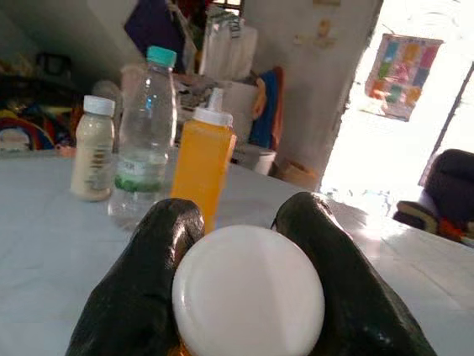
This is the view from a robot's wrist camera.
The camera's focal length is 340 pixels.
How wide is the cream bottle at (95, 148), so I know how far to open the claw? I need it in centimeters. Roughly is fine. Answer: 4
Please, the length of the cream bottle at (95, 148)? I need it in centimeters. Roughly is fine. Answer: 13
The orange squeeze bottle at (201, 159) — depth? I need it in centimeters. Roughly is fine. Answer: 32
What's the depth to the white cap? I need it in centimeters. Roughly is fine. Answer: 6
